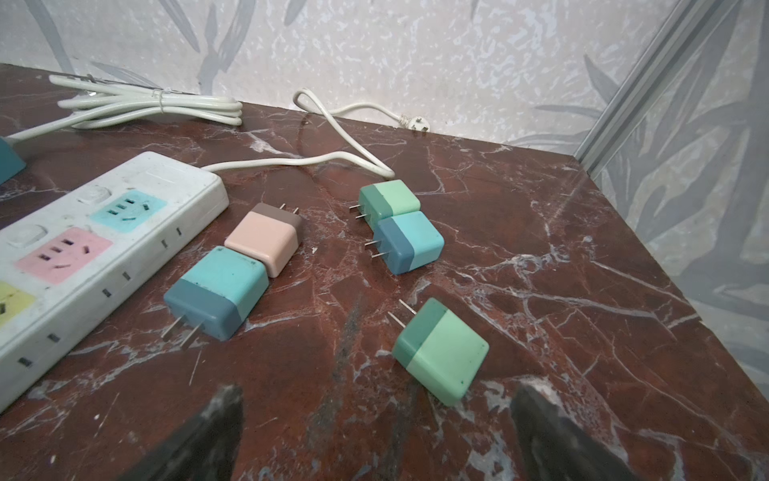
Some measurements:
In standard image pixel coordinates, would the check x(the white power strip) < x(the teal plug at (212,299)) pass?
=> yes
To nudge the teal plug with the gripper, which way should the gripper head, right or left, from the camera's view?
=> left
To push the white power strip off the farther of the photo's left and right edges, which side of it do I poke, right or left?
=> left
